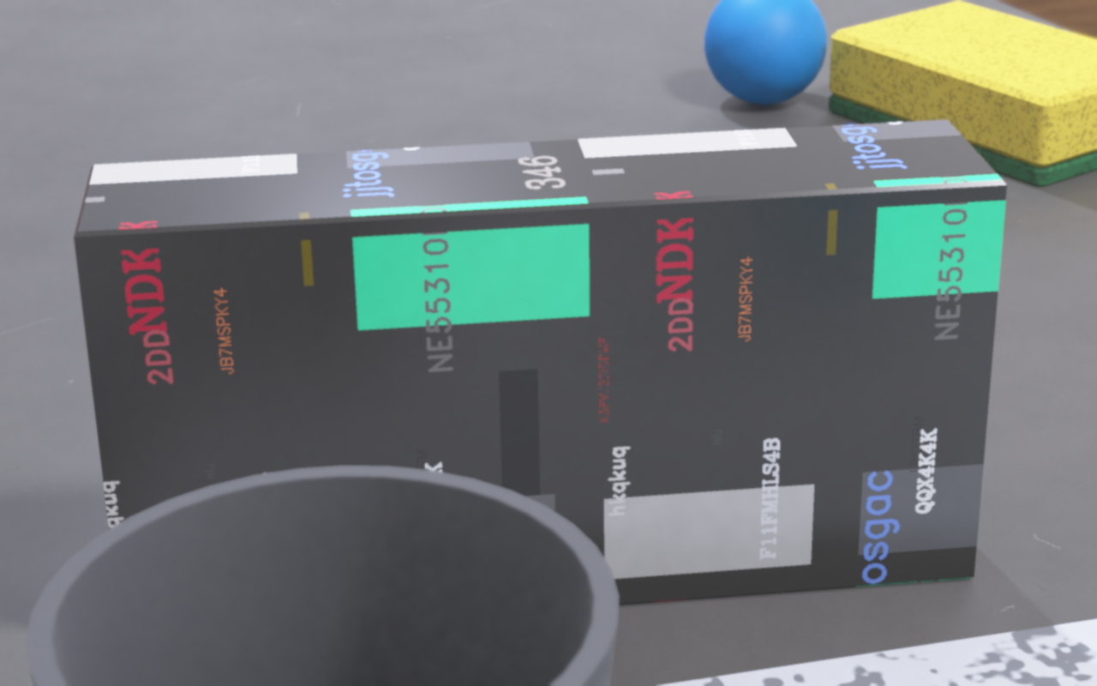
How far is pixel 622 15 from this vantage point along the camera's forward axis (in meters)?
0.833

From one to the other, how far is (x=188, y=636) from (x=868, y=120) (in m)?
0.471

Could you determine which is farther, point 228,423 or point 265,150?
point 265,150

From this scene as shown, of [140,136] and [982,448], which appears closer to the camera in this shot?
[982,448]

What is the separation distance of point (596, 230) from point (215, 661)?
144 mm

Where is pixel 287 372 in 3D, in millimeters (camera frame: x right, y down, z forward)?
(-50, 6, 398)

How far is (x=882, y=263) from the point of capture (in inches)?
15.88

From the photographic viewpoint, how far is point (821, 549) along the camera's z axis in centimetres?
42.9

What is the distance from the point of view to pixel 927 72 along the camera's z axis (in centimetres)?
67.3

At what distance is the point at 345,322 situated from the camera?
39.5 centimetres

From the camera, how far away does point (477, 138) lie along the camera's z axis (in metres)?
0.699

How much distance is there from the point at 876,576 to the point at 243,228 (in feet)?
0.499

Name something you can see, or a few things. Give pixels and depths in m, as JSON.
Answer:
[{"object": "box", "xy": [576, 339], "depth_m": 0.402}, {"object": "ball", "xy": [765, 48], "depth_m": 0.700}]

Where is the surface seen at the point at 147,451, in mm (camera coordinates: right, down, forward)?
(-78, 21, 402)

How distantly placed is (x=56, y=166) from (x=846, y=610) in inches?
14.00

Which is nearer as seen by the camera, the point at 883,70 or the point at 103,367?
the point at 103,367

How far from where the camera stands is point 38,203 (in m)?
0.649

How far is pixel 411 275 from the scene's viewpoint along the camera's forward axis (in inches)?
15.47
